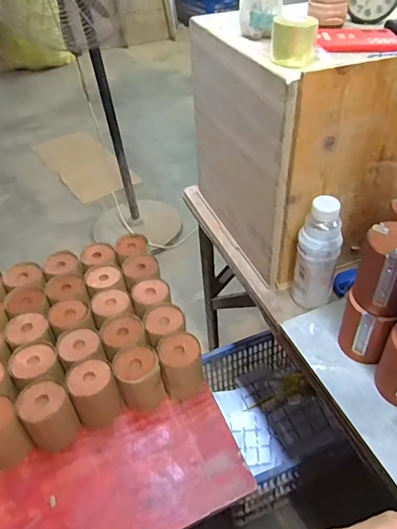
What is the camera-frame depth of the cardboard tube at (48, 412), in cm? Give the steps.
Edges: (32, 384), (64, 448)
True span across the line of sight ~ 13.1 cm
Apparent span = sqrt((64 - 32)**2 + (448 - 384)**2) = 72 px
Focal length ~ 430 px
Depth = focal length * true span / apparent span = 430 * 13.1 / 72 = 78.2 cm
